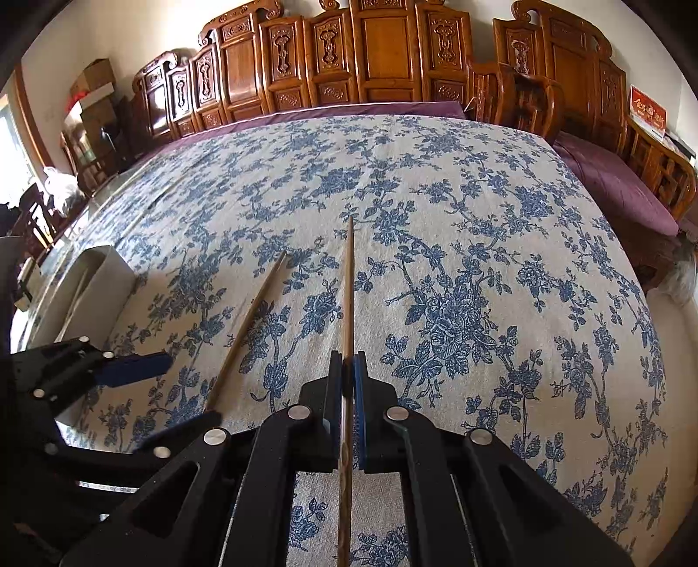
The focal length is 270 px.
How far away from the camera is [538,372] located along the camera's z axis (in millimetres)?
136

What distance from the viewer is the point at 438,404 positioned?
138 mm

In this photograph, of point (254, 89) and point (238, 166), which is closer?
point (238, 166)

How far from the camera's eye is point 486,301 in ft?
0.569

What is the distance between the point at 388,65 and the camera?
774 millimetres

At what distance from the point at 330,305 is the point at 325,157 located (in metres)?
0.249

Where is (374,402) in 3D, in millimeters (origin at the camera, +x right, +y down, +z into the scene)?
(9, 36, 85)

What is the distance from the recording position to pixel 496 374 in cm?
14.2

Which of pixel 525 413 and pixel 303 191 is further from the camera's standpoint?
pixel 303 191

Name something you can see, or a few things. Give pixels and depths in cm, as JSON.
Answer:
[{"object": "tablecloth", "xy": [480, 218], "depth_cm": 22.5}]

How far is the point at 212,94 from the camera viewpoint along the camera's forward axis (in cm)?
98.4

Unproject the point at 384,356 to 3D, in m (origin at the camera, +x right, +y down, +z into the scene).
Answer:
(0.023, 0.038, 0.161)

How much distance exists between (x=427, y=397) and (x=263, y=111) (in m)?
1.359

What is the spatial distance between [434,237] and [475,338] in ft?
0.318

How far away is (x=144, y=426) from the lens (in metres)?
0.142

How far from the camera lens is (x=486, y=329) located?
0.160m

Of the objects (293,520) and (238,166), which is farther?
(238,166)

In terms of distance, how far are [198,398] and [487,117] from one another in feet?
2.723
